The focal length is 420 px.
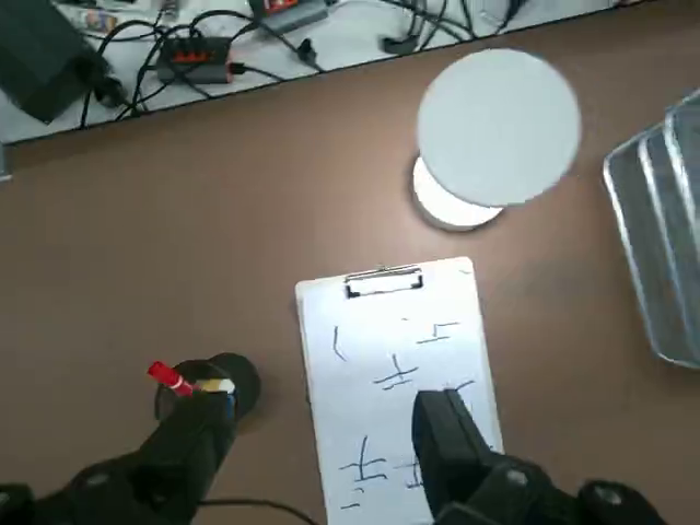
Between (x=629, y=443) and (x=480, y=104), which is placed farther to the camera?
(x=629, y=443)

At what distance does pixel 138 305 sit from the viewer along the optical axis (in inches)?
21.44

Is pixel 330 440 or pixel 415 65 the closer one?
pixel 330 440

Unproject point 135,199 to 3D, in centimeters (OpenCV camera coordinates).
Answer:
(-28.9, -8.9, 55.7)

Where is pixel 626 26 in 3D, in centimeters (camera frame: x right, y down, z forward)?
(35.5, -31.3, 54.5)

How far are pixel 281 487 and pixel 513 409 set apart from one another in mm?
299

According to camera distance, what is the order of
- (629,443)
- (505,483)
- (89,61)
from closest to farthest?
1. (505,483)
2. (629,443)
3. (89,61)

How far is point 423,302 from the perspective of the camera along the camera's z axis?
526 millimetres

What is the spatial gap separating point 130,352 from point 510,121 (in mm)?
511

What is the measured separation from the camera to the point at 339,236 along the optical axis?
540mm

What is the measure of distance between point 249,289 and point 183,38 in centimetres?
33.9

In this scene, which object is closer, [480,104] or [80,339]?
[480,104]

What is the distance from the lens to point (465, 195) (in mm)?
312

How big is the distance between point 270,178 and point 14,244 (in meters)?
0.355

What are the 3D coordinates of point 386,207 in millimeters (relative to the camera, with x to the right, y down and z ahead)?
(43, -76, 541)

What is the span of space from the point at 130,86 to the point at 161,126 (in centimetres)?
7.3

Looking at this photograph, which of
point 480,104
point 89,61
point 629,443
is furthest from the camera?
point 89,61

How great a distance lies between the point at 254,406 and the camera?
1.699 ft

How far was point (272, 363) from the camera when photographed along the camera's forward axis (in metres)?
0.530

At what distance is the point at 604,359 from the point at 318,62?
20.68 inches

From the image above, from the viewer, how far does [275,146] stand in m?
0.555

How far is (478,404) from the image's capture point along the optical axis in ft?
1.685

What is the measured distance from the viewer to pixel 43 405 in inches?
21.20
